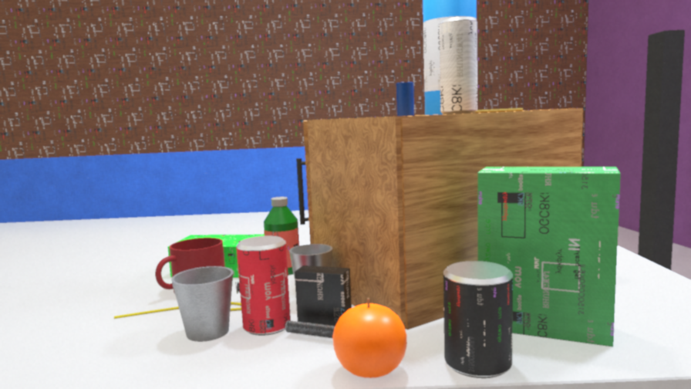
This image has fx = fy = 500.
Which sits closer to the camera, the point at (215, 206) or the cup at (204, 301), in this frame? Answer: The cup at (204, 301)
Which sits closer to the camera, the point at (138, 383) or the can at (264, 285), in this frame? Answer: The point at (138, 383)
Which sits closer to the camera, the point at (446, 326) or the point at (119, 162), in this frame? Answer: The point at (446, 326)
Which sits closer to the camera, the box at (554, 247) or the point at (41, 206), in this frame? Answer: The box at (554, 247)
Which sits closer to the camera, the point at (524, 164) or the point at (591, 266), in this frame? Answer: The point at (591, 266)
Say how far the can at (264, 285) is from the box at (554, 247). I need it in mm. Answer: 365 mm
